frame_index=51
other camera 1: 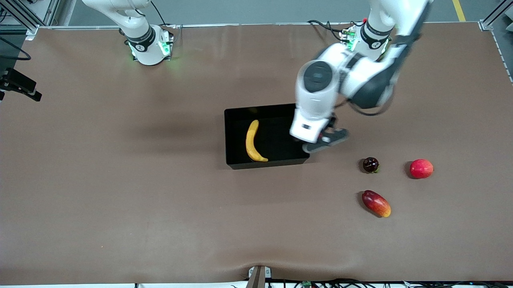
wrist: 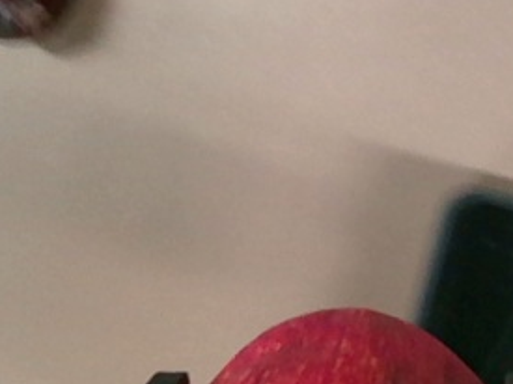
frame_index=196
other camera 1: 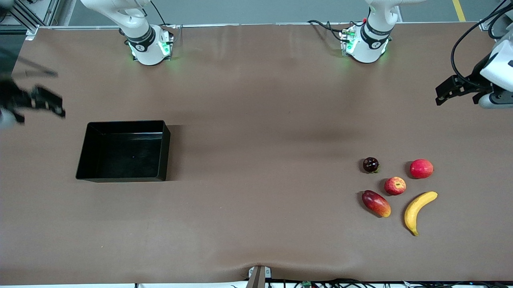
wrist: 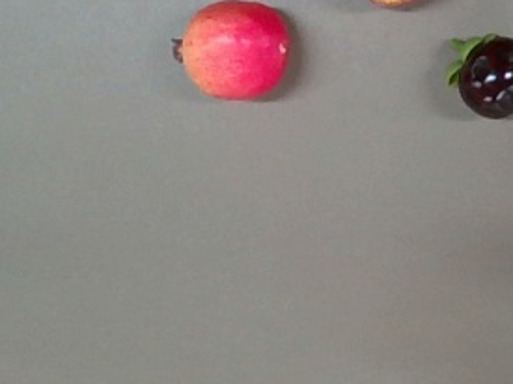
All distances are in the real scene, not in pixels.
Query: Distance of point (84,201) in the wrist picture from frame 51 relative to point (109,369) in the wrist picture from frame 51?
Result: 10.3 centimeters.
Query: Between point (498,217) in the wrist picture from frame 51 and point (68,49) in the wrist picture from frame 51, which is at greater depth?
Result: Point (68,49) in the wrist picture from frame 51.
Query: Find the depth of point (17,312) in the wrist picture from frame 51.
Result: 47.5 centimeters.
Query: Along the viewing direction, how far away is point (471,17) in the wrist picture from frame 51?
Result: 35.7 centimeters.
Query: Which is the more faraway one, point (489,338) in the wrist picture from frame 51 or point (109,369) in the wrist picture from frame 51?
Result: Point (109,369) in the wrist picture from frame 51.
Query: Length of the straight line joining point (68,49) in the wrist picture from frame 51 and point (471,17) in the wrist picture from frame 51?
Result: 22.9 centimeters.
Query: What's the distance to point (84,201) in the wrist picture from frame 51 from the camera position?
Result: 44.7 centimeters.
